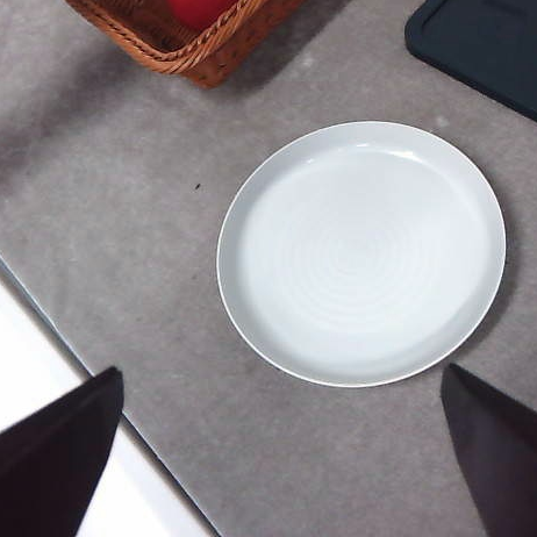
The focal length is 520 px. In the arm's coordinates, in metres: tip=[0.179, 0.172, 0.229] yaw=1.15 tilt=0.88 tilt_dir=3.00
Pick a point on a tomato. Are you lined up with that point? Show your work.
Tomato: at (197, 1)
Going straight down, the gripper lands at: (393, 466)
Error right in the picture ~ -0.121 m
Error up in the picture ~ 0.350 m
Picture right, in the arm's axes = (cos(yaw), sin(yaw)) = (cos(1.15), sin(1.15)) = (0.408, 0.913)
Picture up, in the arm's axes = (-sin(yaw), cos(yaw)) = (-0.913, 0.408)
Move = error right * picture right + error up * picture up = -0.121 * (0.408, 0.913) + 0.350 * (-0.913, 0.408) = (-0.369, 0.032) m
Target = tip + move = (0.179, 0.172) + (-0.369, 0.032) = (-0.190, 0.204) m
Length of the move = sqrt((-0.369)**2 + 0.032**2) = 0.370 m
Lined up (within 0.02 m)? 0.370 >= 0.02, so no
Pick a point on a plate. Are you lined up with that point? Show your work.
Plate: at (362, 249)
Going straight down, the gripper lands at: (393, 466)
Error right in the picture ~ -0.008 m
Error up in the picture ~ 0.135 m
Picture right, in the arm's axes = (cos(yaw), sin(yaw)) = (cos(1.15), sin(1.15)) = (0.408, 0.913)
Picture up, in the arm's axes = (-sin(yaw), cos(yaw)) = (-0.913, 0.408)
Move = error right * picture right + error up * picture up = -0.008 * (0.408, 0.913) + 0.135 * (-0.913, 0.408) = (-0.127, 0.048) m
Target = tip + move = (0.179, 0.172) + (-0.127, 0.048) = (0.052, 0.220) m
Length of the move = sqrt((-0.127)**2 + 0.048**2) = 0.136 m
Lined up (within 0.02 m)? 0.136 >= 0.02, so no
